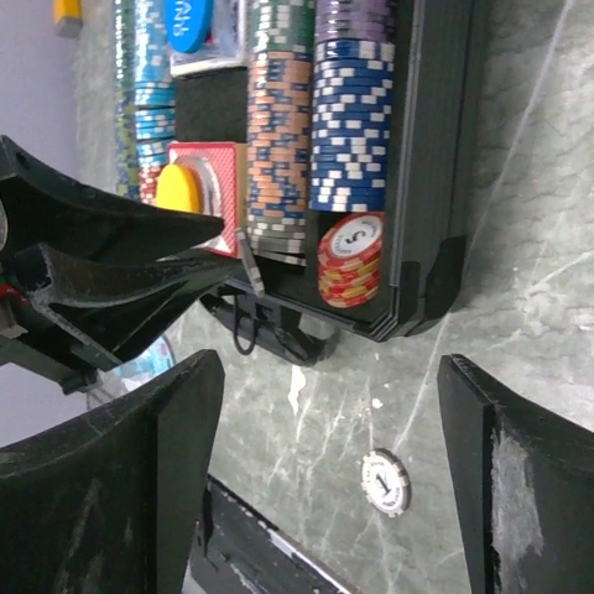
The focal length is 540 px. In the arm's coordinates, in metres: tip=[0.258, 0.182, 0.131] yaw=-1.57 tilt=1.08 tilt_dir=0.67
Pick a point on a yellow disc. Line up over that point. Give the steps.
Yellow disc: pixel (168, 192)
Where the gripper would land: (556, 318)
Gap right in the image ~ -0.209 m
Gap up in the image ~ 0.061 m
Image right, in the arm's axes = (cos(yaw), sin(yaw)) = (cos(-1.57), sin(-1.57)) = (0.001, -1.000)
Image up, in the arm's axes = (-sin(yaw), cos(yaw)) = (1.000, 0.001)
Move = gap right * image right + gap up * image up = -0.209 * (0.001, -1.000) + 0.061 * (1.000, 0.001) = (0.061, 0.209) m
New position = tip + move = (0.258, 0.182) + (0.061, 0.209) = (0.319, 0.391) m
Length of the move = sqrt(0.061**2 + 0.209**2) = 0.218 m
Lined up before moving (within 0.02 m)? 0.218 >= 0.02, so no
